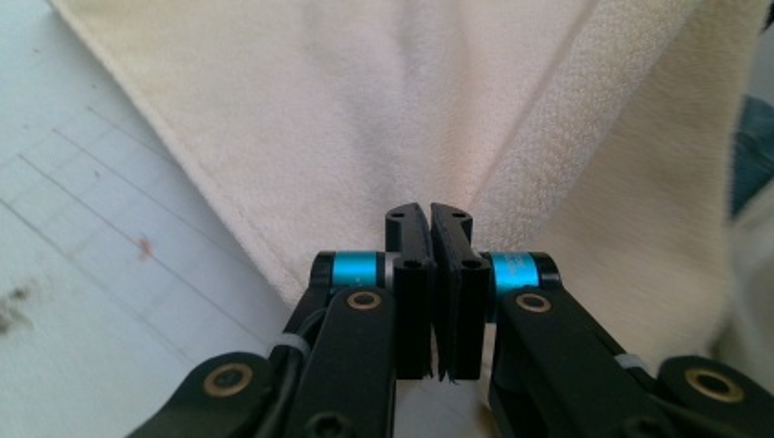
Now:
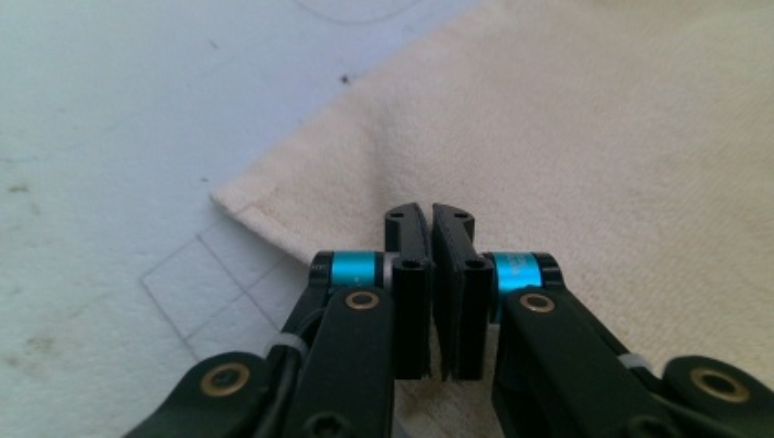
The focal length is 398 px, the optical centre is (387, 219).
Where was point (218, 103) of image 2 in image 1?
[38, 84]
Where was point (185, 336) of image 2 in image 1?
[8, 204]
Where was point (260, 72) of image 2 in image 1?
[68, 62]
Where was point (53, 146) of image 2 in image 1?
out of view
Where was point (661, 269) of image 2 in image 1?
[310, 125]
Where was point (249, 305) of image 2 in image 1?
[50, 184]
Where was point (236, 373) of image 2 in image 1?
on the gripper
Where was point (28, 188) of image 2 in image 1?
out of view
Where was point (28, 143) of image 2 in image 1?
out of view
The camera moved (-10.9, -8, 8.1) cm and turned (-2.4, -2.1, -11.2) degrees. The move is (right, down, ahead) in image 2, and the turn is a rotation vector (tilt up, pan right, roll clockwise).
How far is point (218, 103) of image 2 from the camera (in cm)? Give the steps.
Match in image 1: (38, 84)
Lens distortion: small
With the camera's turn undone = (38, 84) rotated by (2.4, 2.1, 11.2) degrees = (90, 6)
Shift in x = 90 − 218 = -128 px
Pixels from centre = 90 − 387 = -297 px
Depth = (focal length × move right − pixels from centre × move ahead) ÷ shift = (398 × (-10.9) − (-297) × 8.1) ÷ (-128) = (-4338.2 − (-2405.7)) ÷ (-128) = -1932.5 ÷ (-128) = 15.1 cm
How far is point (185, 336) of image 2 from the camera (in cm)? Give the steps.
Match in image 1: (8, 204)
Lens distortion: small
With the camera's turn undone = (8, 204) rotated by (2.4, 2.1, 11.2) degrees = (44, 118)
Shift in y = 118 − 336 = -218 px
Pixels from centre = 118 − 219 = -101 px
Depth = (focal length × move down − pixels from centre × move ahead) ÷ shift = (398 × (-8) − (-101) × 8.1) ÷ (-218) = (-3184 − (-818.1)) ÷ (-218) = -2365.9 ÷ (-218) = 10.9 cm
